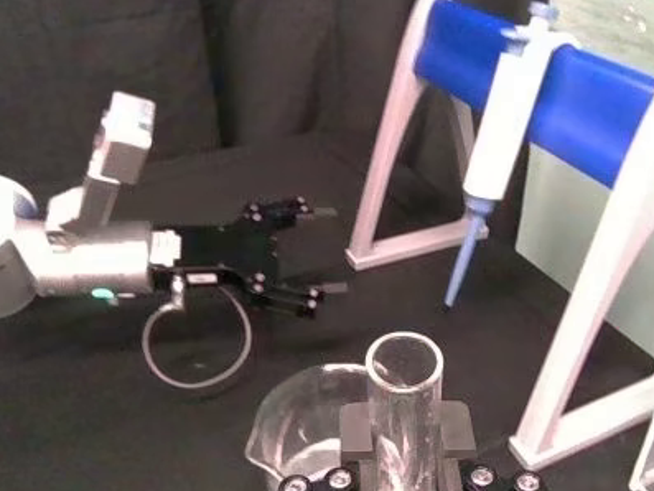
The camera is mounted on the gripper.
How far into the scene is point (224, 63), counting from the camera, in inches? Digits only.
34.5
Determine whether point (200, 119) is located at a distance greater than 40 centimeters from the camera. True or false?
True.
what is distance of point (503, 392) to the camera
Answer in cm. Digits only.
53.0
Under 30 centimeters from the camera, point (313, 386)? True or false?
False.
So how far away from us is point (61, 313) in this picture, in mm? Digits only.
622
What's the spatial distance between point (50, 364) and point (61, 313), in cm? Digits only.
6.9
